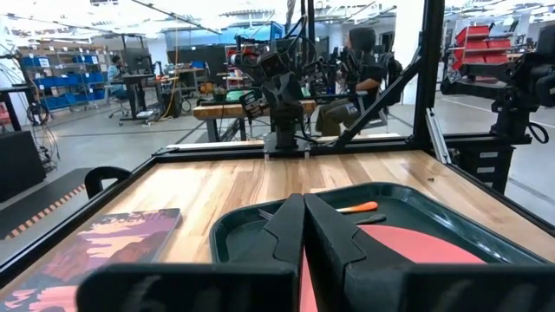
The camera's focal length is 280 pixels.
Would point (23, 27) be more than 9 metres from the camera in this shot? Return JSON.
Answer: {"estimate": false}
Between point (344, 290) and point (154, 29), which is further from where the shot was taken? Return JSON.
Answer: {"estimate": "point (154, 29)"}
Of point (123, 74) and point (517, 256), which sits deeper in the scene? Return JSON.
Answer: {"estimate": "point (123, 74)"}
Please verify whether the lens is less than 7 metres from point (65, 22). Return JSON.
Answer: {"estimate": true}
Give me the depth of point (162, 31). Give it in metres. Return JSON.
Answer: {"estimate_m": 5.00}
